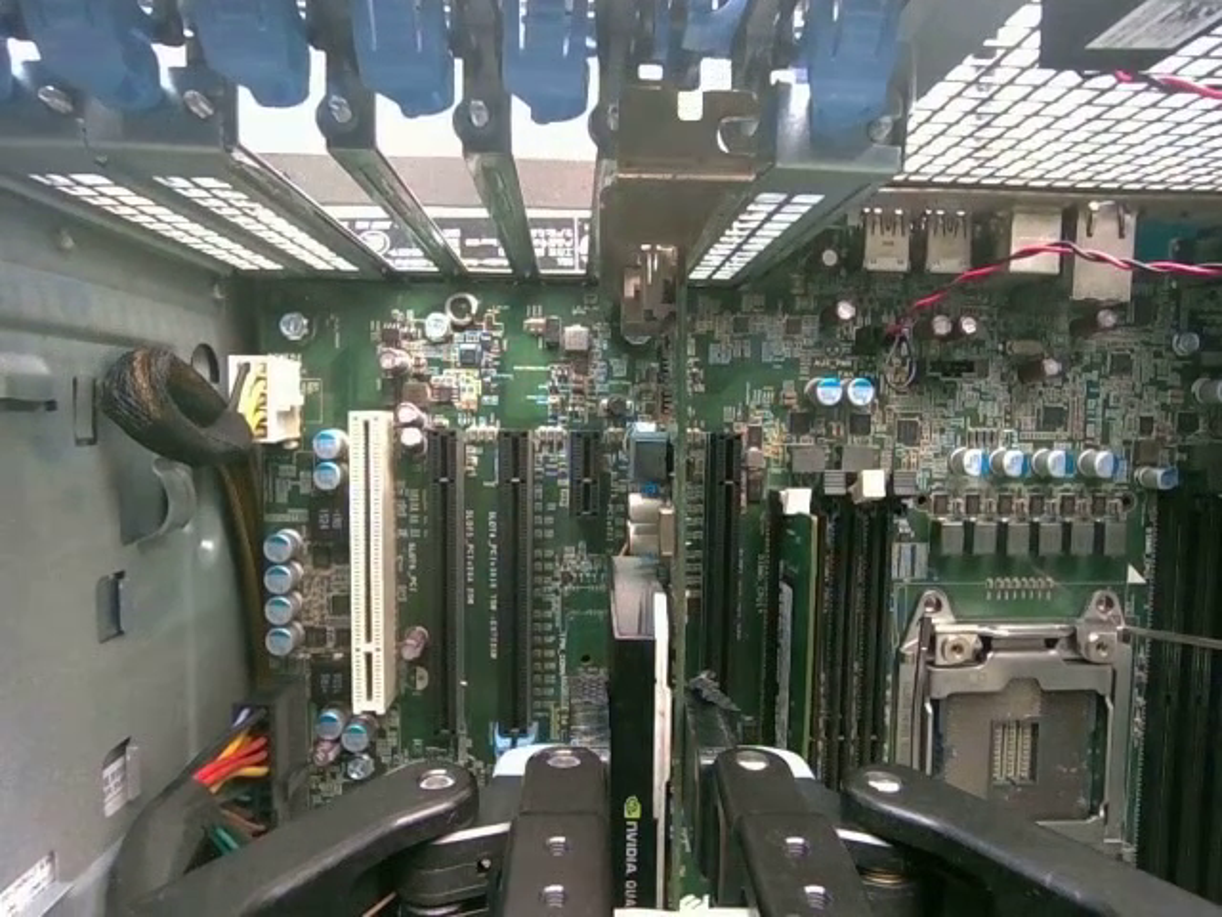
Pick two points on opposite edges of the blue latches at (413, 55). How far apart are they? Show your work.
Actual span ≈ 1.3 cm
Endpoints: (357, 61), (452, 52)
Apparent span = √((452 − 357)² + (61 − 52)²) = 95 px
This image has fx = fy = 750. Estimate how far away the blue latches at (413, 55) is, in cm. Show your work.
Depth = focal length × actual span ÷ apparent span = 750 × 1.3 ÷ 95 = 10.3 cm
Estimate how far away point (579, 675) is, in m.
0.229
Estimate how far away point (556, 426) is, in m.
0.224
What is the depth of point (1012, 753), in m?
0.235
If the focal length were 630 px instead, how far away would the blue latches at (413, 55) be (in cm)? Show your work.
Depth = focal length × actual span ÷ apparent span = 630 × 1.3 ÷ 95 = 8.6 cm
